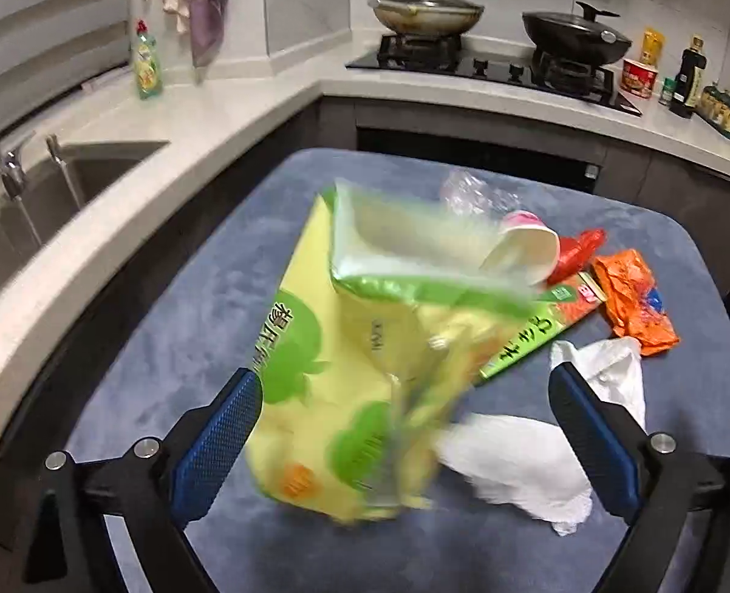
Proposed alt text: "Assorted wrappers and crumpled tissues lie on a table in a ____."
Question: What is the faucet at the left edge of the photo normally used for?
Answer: It is normally used to supply water to the sink.

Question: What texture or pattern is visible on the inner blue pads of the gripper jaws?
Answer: A fine, ridged texture

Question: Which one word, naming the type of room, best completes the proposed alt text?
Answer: Kitchen

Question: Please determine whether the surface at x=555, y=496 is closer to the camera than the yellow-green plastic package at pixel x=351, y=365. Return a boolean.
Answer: false

